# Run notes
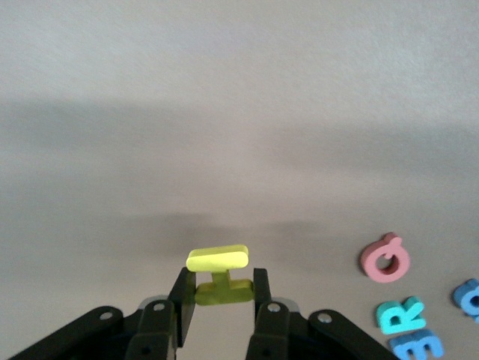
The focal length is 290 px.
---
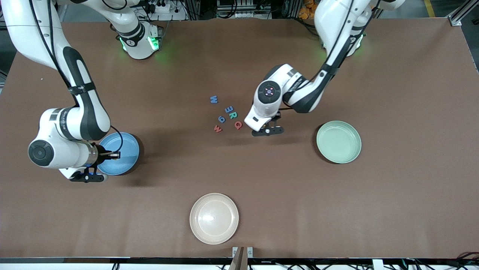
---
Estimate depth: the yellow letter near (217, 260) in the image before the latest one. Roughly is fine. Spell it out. Fourteen centimetres
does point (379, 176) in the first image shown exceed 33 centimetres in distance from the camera No
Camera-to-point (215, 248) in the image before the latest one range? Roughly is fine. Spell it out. Fifteen centimetres
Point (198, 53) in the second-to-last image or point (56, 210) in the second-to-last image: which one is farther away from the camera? Point (56, 210) in the second-to-last image
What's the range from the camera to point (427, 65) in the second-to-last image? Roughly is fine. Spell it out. Eighteen centimetres
